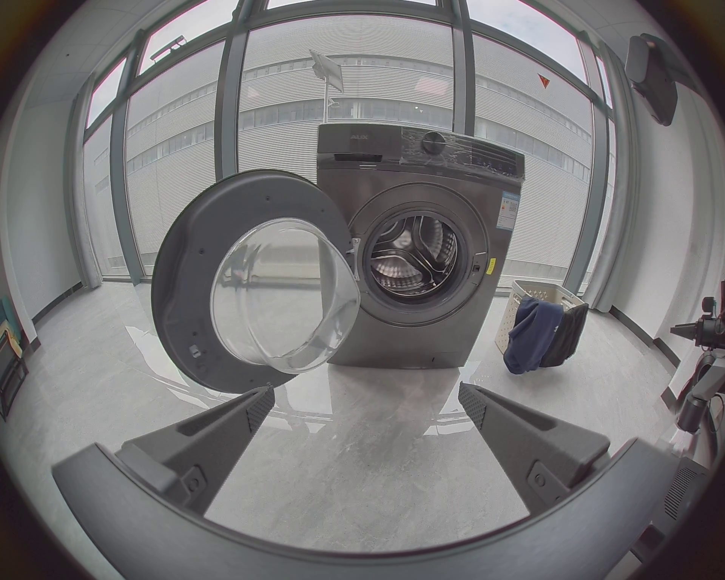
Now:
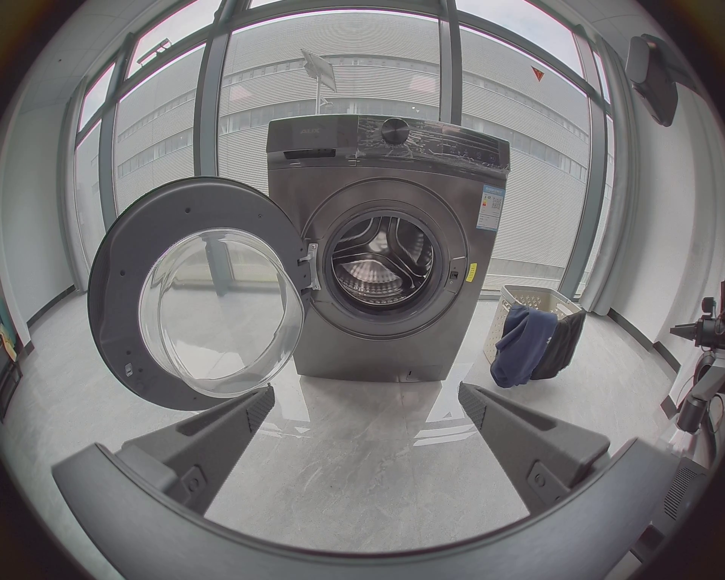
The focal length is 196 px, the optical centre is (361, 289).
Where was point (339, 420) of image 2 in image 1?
[370, 404]
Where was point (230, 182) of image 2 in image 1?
[298, 177]
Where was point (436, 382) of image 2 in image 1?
[455, 369]
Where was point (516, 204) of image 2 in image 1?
[523, 206]
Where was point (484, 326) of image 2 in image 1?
[495, 320]
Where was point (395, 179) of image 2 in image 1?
[431, 184]
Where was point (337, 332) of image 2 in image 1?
[370, 321]
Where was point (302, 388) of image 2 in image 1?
[330, 376]
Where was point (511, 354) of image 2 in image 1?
[522, 342]
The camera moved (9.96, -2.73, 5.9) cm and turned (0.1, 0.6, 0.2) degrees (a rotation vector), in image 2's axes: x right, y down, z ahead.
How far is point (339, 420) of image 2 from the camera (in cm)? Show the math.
Same point in image 1: (370, 404)
Lens distortion: too large to triangulate
Estimated depth ≈ 57.8 cm
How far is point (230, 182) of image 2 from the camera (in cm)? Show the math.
Same point in image 1: (298, 177)
Lens distortion: too large to triangulate
Estimated depth ≈ 26.5 cm
